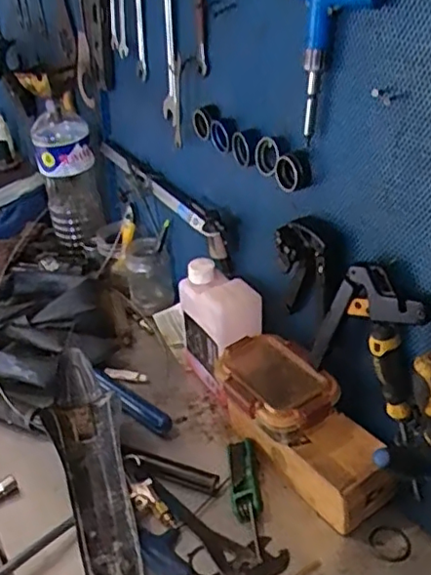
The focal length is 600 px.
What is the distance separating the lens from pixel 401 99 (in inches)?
20.68

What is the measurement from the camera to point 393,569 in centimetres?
63.4

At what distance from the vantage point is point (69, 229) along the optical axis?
1.157 meters

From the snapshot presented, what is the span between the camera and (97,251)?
3.482ft

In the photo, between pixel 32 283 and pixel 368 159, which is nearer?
pixel 368 159

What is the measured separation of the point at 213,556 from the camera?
2.118 feet

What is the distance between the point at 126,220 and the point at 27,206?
0.828 ft

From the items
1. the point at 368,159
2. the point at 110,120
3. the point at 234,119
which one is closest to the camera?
the point at 368,159

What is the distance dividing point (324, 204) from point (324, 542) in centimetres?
37.4

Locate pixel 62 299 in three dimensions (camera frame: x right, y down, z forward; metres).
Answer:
(-0.247, 0.020, 0.961)

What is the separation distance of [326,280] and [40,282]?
1.937 feet

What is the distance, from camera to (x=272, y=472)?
29.15 inches

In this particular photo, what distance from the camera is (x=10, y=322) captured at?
3.080ft

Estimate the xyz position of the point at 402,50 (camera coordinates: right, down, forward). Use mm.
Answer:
(154, -195, 522)

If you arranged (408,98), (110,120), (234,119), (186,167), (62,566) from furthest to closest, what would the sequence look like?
(110,120)
(186,167)
(234,119)
(62,566)
(408,98)

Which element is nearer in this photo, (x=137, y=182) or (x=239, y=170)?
(x=239, y=170)

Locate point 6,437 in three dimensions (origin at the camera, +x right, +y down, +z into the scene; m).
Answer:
(-0.289, 0.207, 0.805)

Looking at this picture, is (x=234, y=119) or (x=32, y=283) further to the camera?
(x=32, y=283)

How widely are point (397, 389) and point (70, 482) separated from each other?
0.397 meters

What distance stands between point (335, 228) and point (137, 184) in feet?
1.262

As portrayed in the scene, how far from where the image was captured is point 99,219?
3.779 ft

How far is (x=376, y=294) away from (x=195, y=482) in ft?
1.057

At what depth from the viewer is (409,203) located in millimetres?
561
